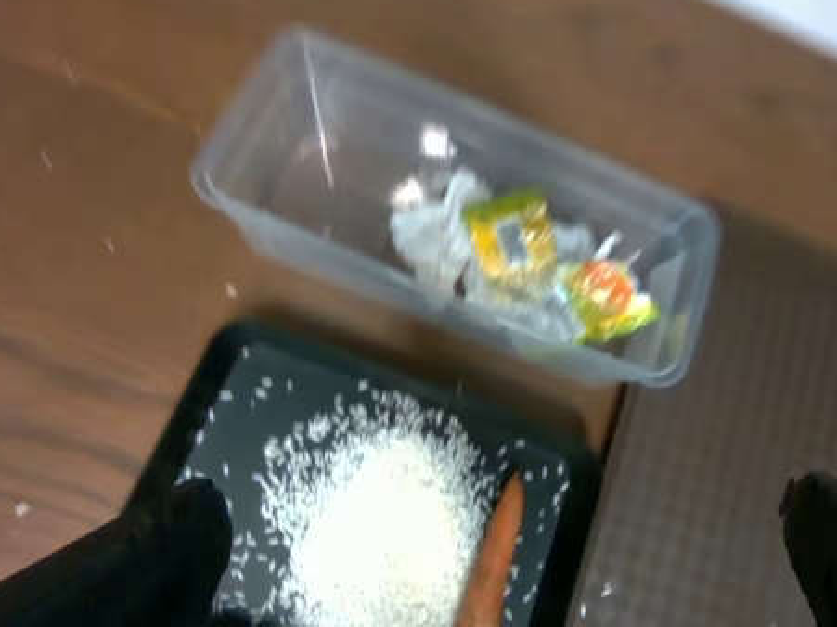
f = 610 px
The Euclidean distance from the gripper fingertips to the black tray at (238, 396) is 357 millimeters.
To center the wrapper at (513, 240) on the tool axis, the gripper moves 8 millimeters to the right and 72 millimeters down.
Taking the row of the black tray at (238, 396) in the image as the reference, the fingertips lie below it.
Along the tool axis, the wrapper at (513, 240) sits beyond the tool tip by 306 millimeters.
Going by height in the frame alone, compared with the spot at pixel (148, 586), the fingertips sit higher.
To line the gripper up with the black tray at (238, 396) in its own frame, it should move 177 millimeters to the left and 167 millimeters down.
